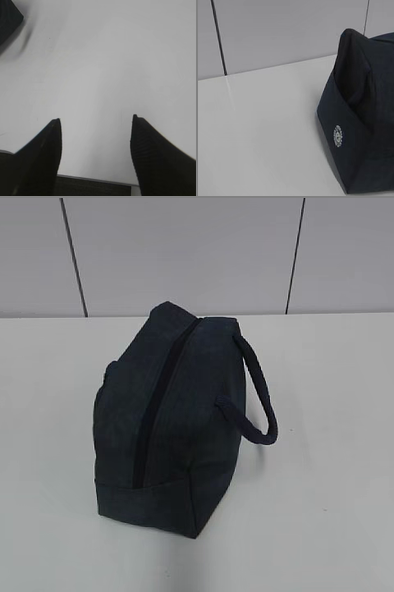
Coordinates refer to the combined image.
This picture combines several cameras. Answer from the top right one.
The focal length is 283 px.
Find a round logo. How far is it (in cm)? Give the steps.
Position in the image: (337, 136)
Edge pixels: (338, 125), (338, 147)
Apparent size = 147 - 125 = 22 px
Actual size ≈ 3.2 cm
Distance from the camera = focal length · actual size / apparent size = 283 · 3.2 / 22 = 41.2 cm
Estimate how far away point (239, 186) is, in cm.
40.4
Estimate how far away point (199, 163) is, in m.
0.429
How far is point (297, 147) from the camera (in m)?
0.454
